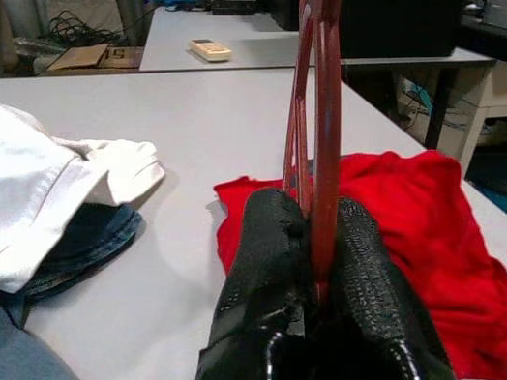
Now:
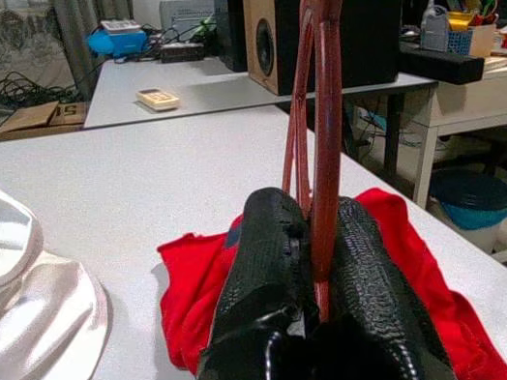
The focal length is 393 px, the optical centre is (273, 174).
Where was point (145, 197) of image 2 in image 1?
[199, 141]
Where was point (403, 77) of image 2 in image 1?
[460, 52]
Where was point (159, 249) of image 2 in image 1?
[215, 188]
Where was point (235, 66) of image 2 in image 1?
[286, 24]
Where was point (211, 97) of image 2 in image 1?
[262, 53]
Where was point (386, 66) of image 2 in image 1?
[443, 39]
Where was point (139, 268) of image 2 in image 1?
[195, 202]
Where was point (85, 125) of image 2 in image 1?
[139, 68]
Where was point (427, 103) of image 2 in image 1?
[480, 82]
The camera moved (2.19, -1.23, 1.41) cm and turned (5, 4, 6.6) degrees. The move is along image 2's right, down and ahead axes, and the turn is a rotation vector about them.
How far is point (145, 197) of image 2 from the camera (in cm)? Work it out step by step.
In image 1: (199, 141)
Lens distortion: small
Corrected for the turn = (199, 141) rotated by (-5, -4, -6.6) degrees = (169, 185)
Disparity in x = 169 - 145 = 24 px
Pixels from centre = 169 - 273 = -104 px
Depth = (focal length × move right - pixels from centre × move ahead) / disparity = (393 × 2.19 - (-104) × 1.41) / 24 = (860.67 - (-146.64)) / 24 = 1007.31 / 24 = 42.0 cm
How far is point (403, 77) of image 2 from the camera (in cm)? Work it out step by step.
In image 1: (460, 52)
Lens distortion: small
Corrected for the turn = (460, 52) rotated by (-5, -4, -6.6) degrees = (411, 74)
Disparity in x = 411 - 403 = 8 px, too small to triangulate
Depth ≈ 87.5 cm
